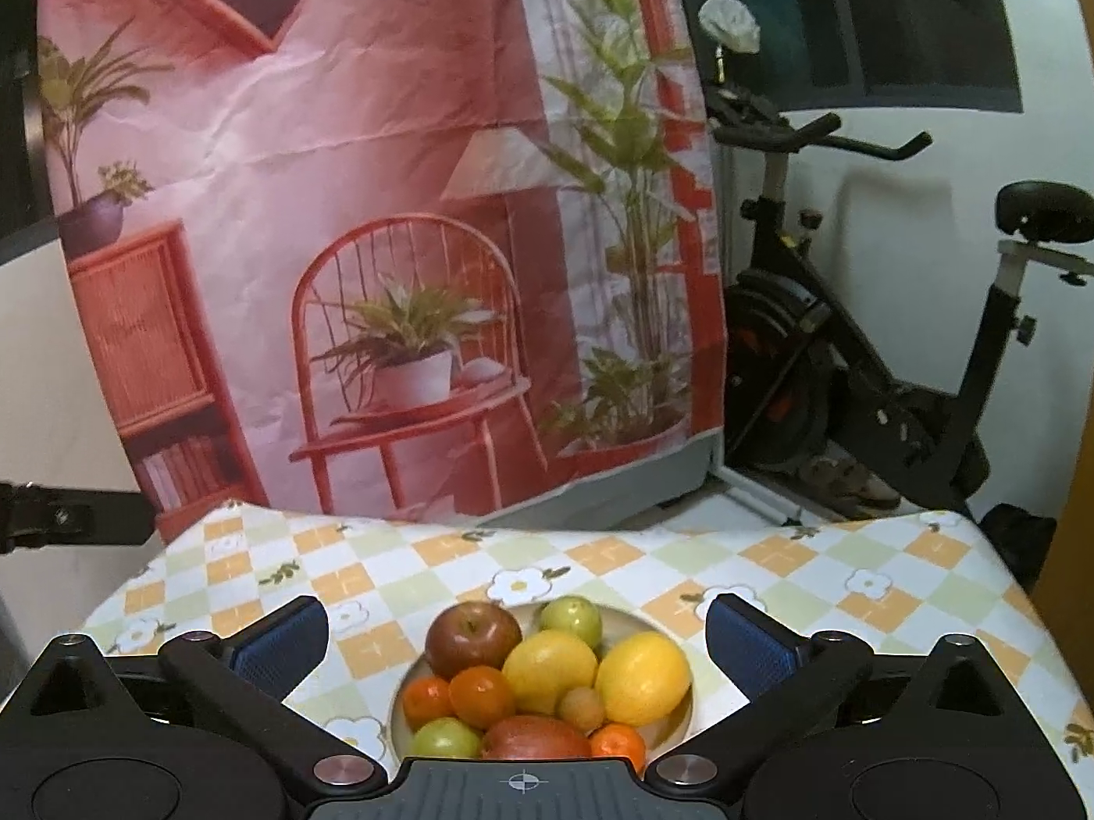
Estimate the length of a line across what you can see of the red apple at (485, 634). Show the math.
Physical span ≈ 6.5 cm
Edge pixels: (424, 647), (520, 627)
Span in pixels = sqrt((520 - 424)^2 + (647 - 627)^2) = 98 px
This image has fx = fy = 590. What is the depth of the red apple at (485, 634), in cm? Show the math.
Depth = focal length * physical span / span in pixels = 590 * 6.5 / 98 = 39.1 cm
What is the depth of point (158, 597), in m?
0.545
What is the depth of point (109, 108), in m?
0.604
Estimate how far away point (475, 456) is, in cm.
111.0
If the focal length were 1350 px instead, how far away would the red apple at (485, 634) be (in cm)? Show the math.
Depth = focal length * physical span / span in pixels = 1350 * 6.5 / 98 = 89.5 cm
